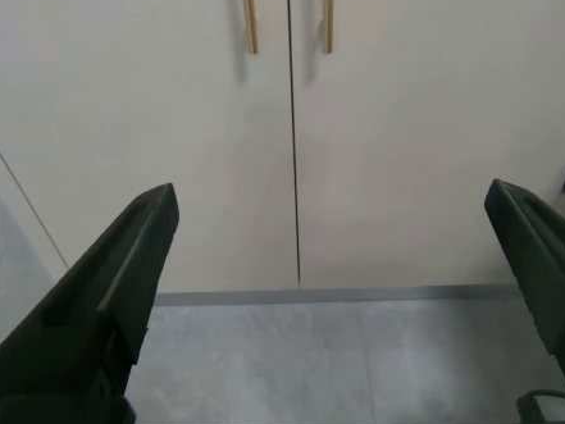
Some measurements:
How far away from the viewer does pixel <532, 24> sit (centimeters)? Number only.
45.5
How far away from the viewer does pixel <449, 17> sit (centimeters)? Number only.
45.3
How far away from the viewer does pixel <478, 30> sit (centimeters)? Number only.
46.1
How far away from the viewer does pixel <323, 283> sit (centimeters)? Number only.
77.4
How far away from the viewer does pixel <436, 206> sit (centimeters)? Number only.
64.1
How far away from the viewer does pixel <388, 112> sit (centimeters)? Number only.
53.4
